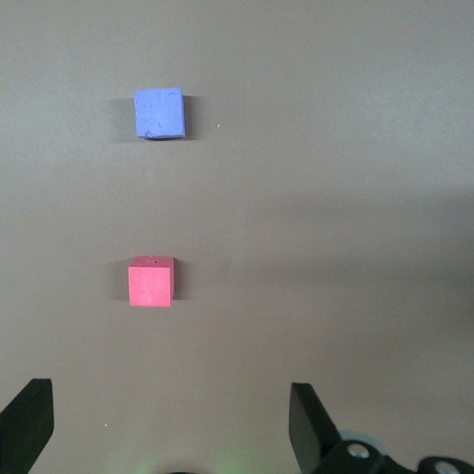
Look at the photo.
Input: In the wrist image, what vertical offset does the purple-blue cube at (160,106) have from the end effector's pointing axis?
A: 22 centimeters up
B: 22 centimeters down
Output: A
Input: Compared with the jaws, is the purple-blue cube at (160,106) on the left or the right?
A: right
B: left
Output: B
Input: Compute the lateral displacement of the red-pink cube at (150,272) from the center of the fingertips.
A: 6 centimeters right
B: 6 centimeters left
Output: B
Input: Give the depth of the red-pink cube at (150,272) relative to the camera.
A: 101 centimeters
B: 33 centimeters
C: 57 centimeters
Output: C
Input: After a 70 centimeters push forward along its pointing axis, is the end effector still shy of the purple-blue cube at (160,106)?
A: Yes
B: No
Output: B
